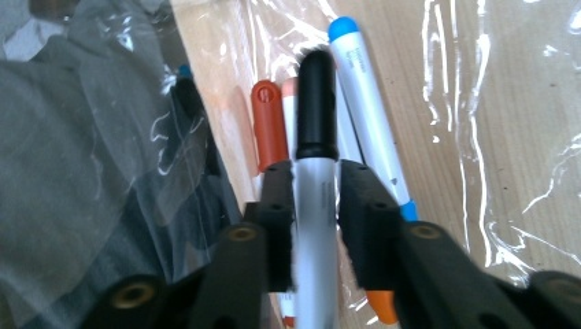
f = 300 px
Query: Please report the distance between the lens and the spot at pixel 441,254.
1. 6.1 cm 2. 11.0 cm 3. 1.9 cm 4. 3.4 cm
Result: 1
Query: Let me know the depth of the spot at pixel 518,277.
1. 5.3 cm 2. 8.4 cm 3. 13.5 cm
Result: 3
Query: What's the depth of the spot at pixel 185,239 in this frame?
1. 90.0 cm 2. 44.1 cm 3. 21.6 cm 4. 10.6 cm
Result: 3
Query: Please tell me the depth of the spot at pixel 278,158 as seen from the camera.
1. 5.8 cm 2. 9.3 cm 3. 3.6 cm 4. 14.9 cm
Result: 4
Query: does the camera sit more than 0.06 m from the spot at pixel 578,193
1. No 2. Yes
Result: 2
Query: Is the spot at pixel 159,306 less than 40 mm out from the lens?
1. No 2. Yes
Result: 1
